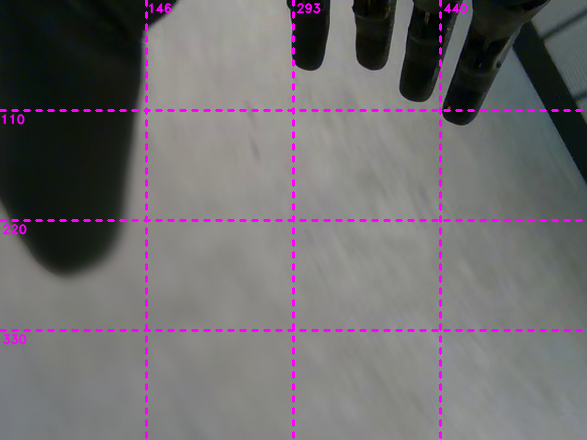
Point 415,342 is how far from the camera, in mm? The range from the camera to point 415,342 is 735 millimetres.
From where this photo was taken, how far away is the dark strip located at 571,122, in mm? The distance between the camera and the dark strip located at 571,122 comes out to 995 millimetres.
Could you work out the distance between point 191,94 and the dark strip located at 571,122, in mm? The direct distance between point 191,94 and the dark strip located at 571,122 works out to 939 millimetres.
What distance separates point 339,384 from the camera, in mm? The image puts point 339,384 at a depth of 647 millimetres.
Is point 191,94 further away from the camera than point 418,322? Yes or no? no
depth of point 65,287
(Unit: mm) Point 65,287 sits 504 millimetres from the camera.
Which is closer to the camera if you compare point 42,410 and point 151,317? Of point 151,317 and point 42,410, the one nearer the lens is point 42,410.
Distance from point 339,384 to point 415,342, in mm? The segment joining point 415,342 and point 339,384 has a length of 179 millimetres.
